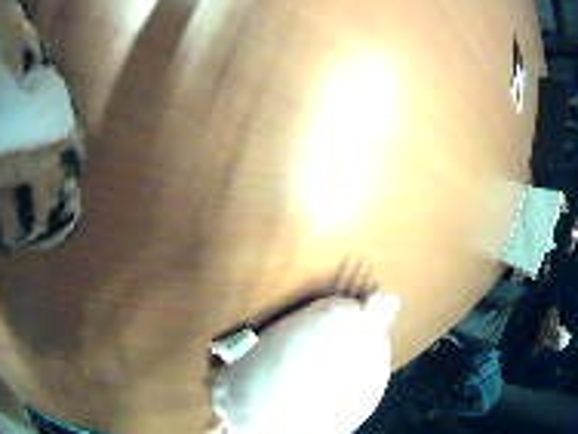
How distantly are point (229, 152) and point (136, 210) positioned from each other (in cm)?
5.4

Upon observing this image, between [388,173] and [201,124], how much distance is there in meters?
0.143

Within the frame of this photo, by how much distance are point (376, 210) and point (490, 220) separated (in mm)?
457

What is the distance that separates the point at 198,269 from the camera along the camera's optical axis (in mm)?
130

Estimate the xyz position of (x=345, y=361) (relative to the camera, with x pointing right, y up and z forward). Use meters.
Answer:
(0.032, -0.090, 0.129)

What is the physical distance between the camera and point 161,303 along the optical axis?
12.8 centimetres

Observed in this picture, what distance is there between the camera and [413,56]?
0.135 m

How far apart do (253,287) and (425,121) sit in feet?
0.644

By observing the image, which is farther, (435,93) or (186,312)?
(435,93)

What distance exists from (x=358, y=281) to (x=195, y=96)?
0.196 meters

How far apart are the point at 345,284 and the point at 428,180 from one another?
13.2 centimetres

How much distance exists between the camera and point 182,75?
84 millimetres

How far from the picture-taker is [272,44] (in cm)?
9.3

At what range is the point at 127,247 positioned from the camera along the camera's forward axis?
0.106 metres

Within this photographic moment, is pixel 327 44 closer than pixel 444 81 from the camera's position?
Yes

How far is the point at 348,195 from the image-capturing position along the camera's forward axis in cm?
15.9

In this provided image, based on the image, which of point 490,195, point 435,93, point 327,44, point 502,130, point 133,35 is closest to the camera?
point 133,35

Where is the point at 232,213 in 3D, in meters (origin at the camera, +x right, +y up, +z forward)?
(-0.031, 0.001, 0.125)

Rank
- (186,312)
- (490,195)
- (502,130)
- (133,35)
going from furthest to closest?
(490,195) → (502,130) → (186,312) → (133,35)

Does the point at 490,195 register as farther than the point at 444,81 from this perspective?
Yes

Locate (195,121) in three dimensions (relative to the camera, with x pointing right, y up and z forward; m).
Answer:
(-0.045, 0.042, 0.096)

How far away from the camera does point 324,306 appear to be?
156 millimetres

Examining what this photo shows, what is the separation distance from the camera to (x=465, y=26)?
0.152 m
